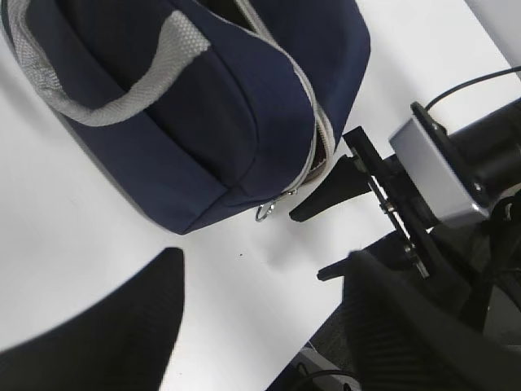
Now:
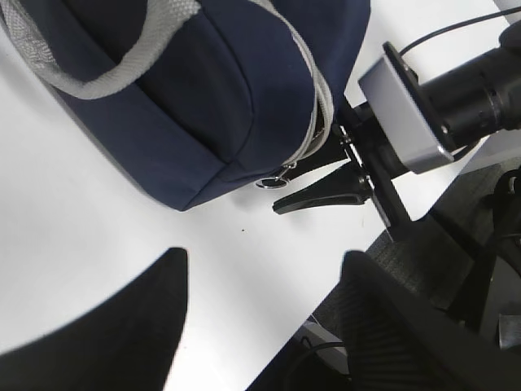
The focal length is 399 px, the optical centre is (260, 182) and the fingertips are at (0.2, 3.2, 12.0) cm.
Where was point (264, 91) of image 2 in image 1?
[269, 122]
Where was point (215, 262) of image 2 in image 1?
[212, 287]
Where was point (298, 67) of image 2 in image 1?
[299, 98]
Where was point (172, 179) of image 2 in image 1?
[173, 203]
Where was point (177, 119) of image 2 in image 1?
[181, 147]
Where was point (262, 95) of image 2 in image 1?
[267, 125]
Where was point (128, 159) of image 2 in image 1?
[129, 182]
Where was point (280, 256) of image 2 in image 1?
[278, 282]
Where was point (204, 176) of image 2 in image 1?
[206, 200]
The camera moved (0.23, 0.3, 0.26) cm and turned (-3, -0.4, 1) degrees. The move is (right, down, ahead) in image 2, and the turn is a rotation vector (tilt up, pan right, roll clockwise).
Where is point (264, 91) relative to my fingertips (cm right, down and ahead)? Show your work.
Match in image 1: (269, 122)
Lens distortion: small
With the camera's turn undone = (269, 122) rotated by (3, 0.4, -1) degrees = (271, 100)
Disparity in y = 100 - 91 = 9 px, too small to triangulate
Depth ~ 17.3 cm
Right of the camera = (x - centre x) * depth / focal length = (264 - 260) * 17.3 / 399 = 0.2 cm
Down from the camera = (y - centre y) * depth / focal length = (91 - 182) * 17.3 / 399 = -3.9 cm
Offset = (right, down, depth) - fingertips = (0.2, -3.9, 17.3) - (0.2, 3.2, 12.0) = (0.0, -7.1, 5.3) cm
Between the fingers? no
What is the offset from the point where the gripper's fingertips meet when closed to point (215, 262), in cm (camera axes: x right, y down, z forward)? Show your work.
Match in image 1: (212, 287)
Lens distortion: small
With the camera's turn undone = (212, 287) rotated by (3, 0.4, -1) degrees = (217, 266)
Disparity in y = 266 - 262 = 4 px, too small to triangulate
Depth ~ 33.8 cm
Right of the camera = (x - centre x) * depth / focal length = (215 - 260) * 33.8 / 399 = -3.8 cm
Down from the camera = (y - centre y) * depth / focal length = (262 - 182) * 33.8 / 399 = 6.8 cm
Offset = (right, down, depth) - fingertips = (-3.8, 6.8, 33.8) - (0.2, 3.2, 12.0) = (-4.0, 3.6, 21.8) cm
Between the fingers? no
